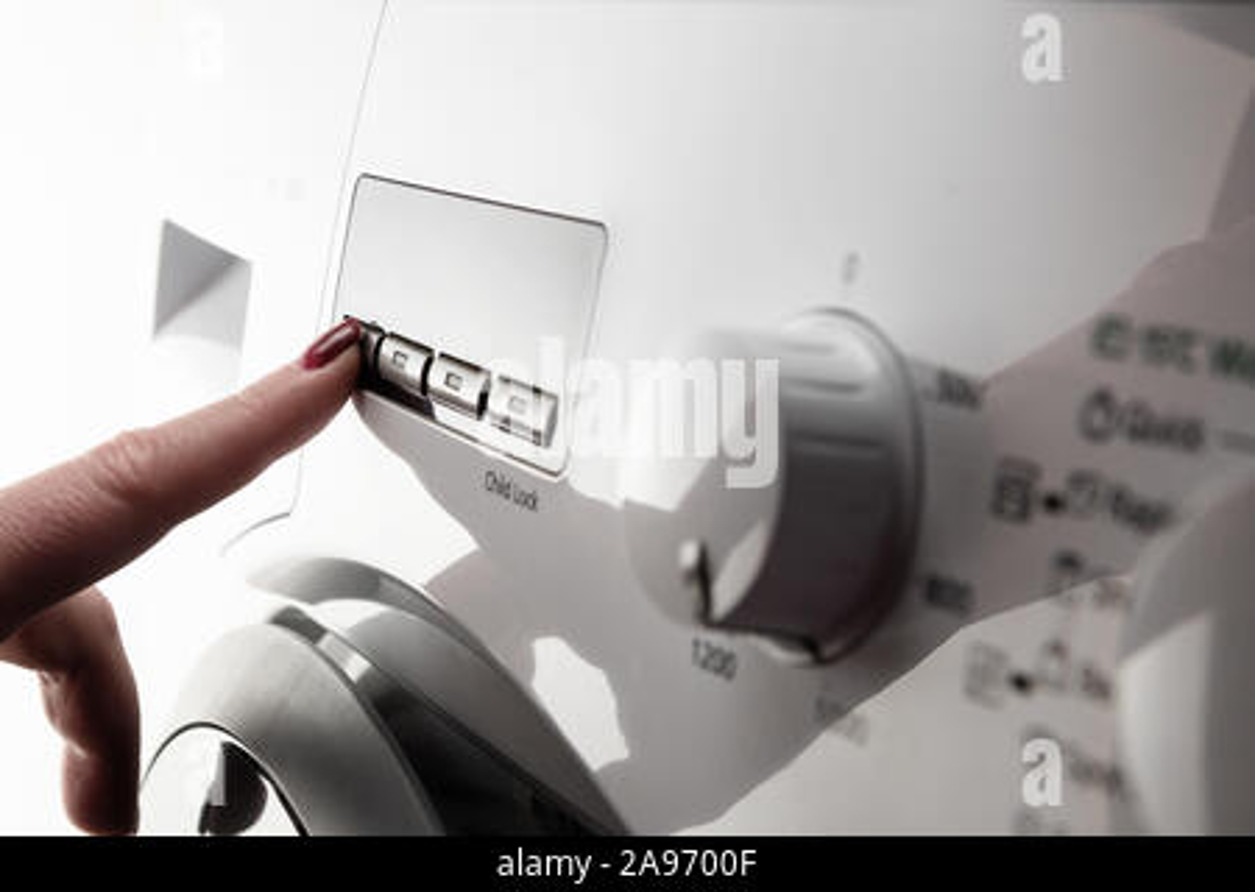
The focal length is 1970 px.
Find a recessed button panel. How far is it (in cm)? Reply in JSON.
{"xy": [461, 394], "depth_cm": 34.7}
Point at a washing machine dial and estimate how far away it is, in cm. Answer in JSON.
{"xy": [779, 483], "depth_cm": 26.9}
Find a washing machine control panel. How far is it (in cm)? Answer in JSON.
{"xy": [472, 310], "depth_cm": 34.7}
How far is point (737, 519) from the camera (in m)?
0.27
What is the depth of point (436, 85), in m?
0.36
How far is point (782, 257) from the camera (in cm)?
29.7
